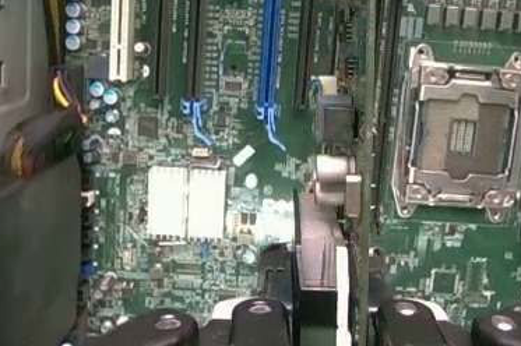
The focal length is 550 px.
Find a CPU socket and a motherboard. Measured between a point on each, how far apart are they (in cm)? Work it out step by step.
CPU socket: pixel (463, 113), depth ≈ 31.8 cm
Motherboard: pixel (224, 64), depth ≈ 31.2 cm
Difference across the image ≈ 14.0 cm
Depth difference = 31.8 − 31.2 = 0.6 cm
Distance = √(difference across the image² + depth difference²) = √(14.0² + 0.6²) = 14.0 cm
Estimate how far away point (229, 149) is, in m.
0.319
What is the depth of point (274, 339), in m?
0.095
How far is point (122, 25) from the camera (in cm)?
29.6
